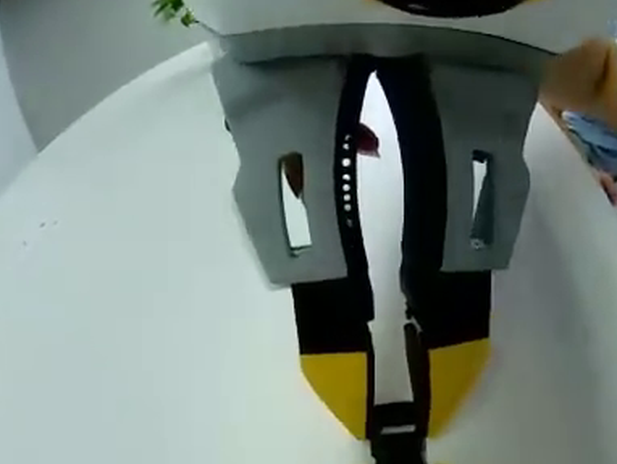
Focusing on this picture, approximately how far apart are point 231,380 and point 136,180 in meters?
0.29

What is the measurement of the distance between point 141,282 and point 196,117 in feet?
1.04

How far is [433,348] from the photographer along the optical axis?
0.10m

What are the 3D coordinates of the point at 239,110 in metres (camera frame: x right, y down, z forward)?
(-0.020, -0.034, 0.090)

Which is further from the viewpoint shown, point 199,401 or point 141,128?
point 141,128

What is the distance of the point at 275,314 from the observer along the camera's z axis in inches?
7.10

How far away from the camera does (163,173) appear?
342 mm

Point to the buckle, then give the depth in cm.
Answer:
[399, 455], 10.9 cm

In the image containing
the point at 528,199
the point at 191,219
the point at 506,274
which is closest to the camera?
the point at 506,274

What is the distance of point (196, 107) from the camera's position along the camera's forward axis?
0.51 m

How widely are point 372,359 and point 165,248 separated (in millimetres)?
193

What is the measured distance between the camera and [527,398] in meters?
0.12

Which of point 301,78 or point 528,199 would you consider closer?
point 301,78

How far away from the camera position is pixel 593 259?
0.17m

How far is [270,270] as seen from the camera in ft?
0.34

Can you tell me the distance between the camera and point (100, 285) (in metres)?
0.23

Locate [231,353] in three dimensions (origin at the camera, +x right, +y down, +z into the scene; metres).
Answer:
(-0.042, 0.060, 0.167)

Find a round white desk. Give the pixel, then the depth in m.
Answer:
[100,390], 0.164 m

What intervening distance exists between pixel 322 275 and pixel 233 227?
158 mm
